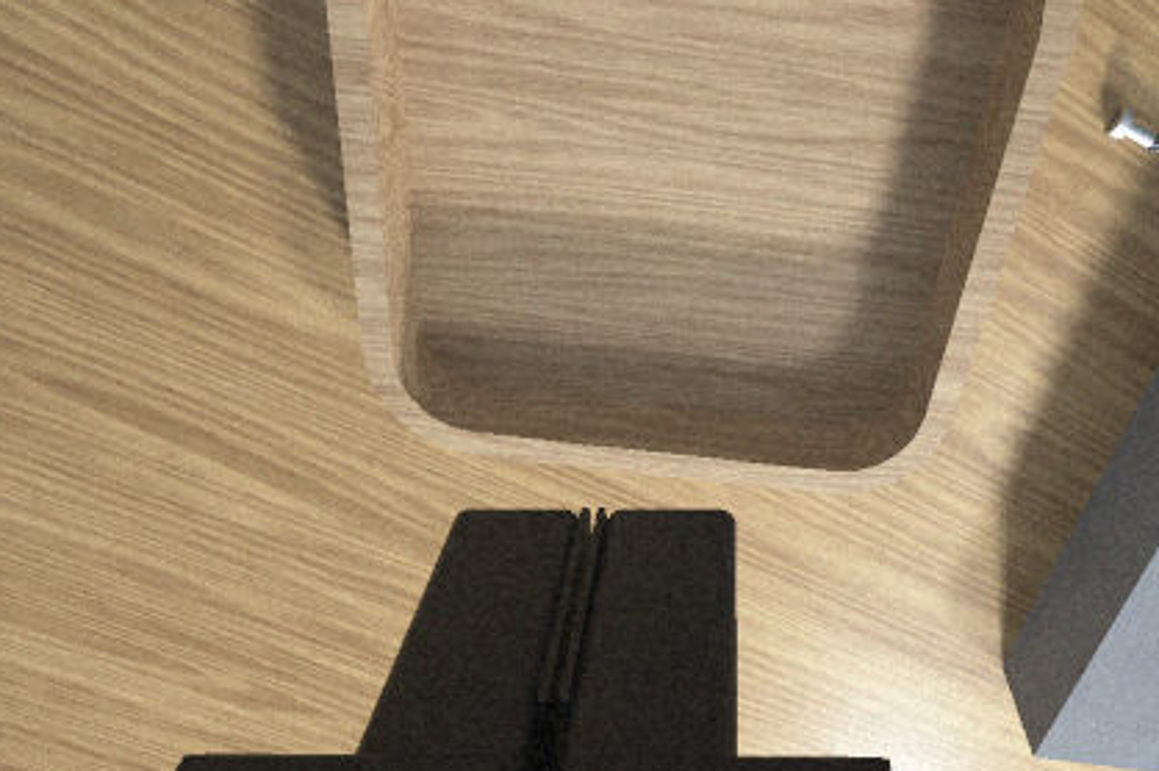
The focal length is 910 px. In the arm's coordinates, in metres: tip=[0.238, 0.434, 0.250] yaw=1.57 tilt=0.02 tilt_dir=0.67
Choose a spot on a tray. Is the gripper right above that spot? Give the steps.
Tray: pixel (683, 131)
Where the gripper would land: (668, 163)
Gap right in the picture ≈ 0.005 m
Gap up in the picture ≈ 0.008 m
Picture right, in the arm's axes = (cos(yaw), sin(yaw)) = (cos(1.57), sin(1.57)) = (0.001, 1.000)
Picture up, in the arm's axes = (-sin(yaw), cos(yaw)) = (-1.000, 0.001)
Move = gap right × picture right + gap up × picture up = 0.005 × (0.001, 1.000) + 0.008 × (-1.000, 0.001) = (-0.008, 0.005) m
Goal = tip + move = (0.238, 0.434) + (-0.008, 0.005) = (0.230, 0.439) m
Distance to move = √((-0.008)² + 0.005²) = 0.009 m
Lined up (within 0.02 m)? 0.009 < 0.02, so yes
